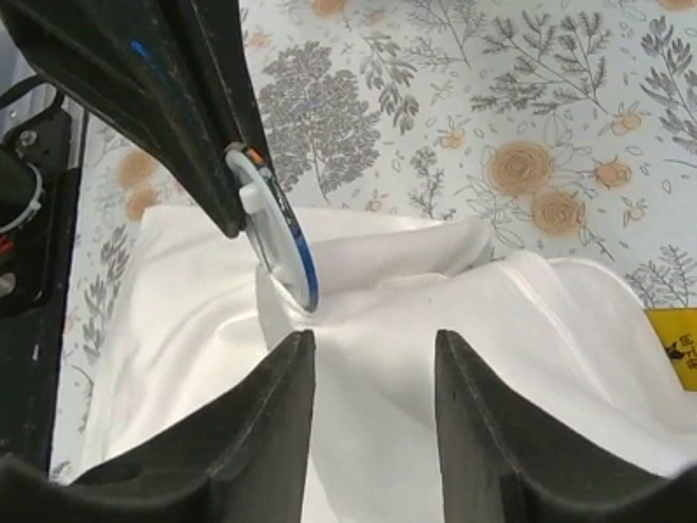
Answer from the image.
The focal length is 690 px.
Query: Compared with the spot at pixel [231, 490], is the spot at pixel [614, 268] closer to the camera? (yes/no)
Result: no
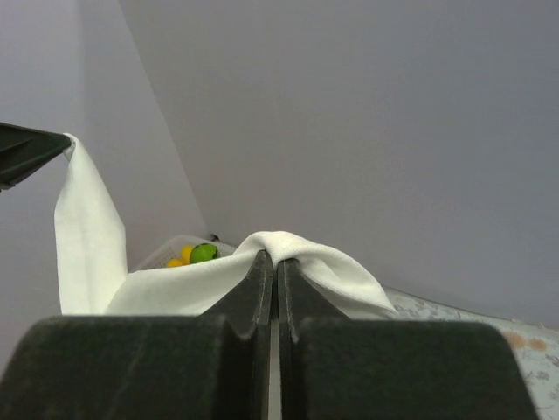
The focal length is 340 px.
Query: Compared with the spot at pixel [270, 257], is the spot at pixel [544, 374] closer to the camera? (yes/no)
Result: no
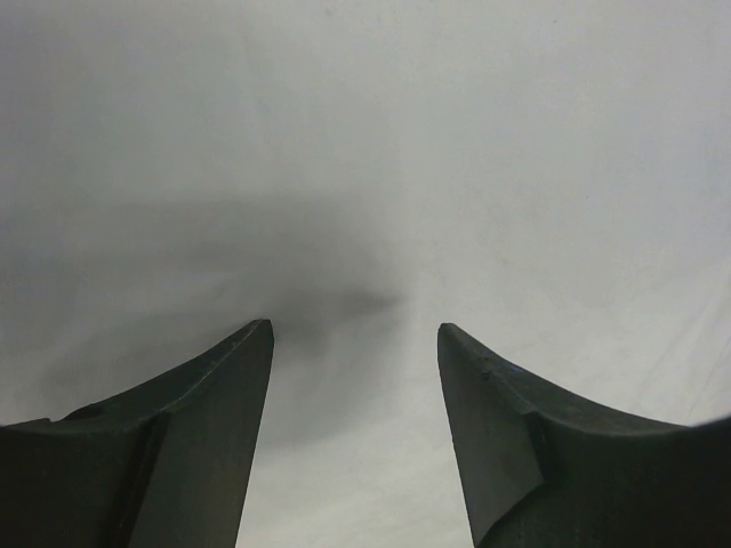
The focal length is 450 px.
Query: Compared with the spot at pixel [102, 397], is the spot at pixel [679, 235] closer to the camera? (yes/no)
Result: no
